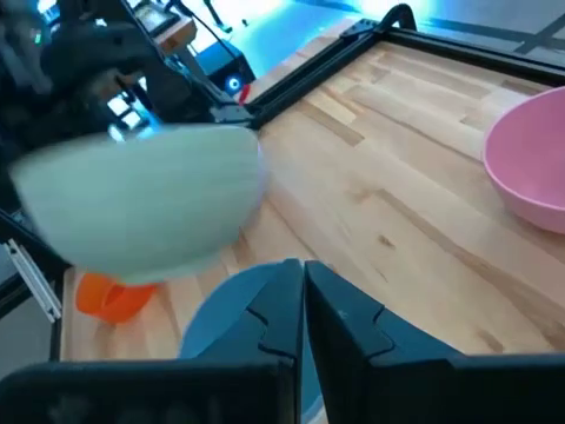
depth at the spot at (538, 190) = 370 mm.
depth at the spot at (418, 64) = 617 mm.
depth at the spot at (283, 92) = 726 mm.
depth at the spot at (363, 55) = 713 mm.
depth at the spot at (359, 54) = 718 mm.
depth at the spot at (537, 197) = 368 mm.
